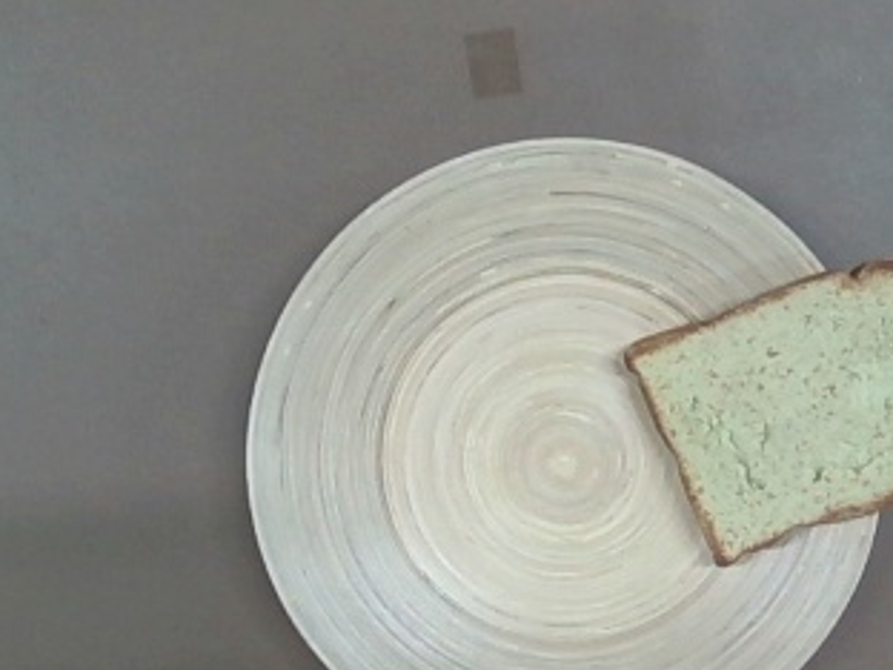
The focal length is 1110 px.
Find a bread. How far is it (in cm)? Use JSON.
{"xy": [808, 405], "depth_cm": 50.5}
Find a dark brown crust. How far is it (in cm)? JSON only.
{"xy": [860, 276], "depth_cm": 48.6}
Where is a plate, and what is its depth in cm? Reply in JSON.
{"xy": [485, 551], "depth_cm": 55.7}
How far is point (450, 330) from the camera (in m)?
0.534
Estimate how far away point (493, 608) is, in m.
0.559
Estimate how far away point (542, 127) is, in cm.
53.1
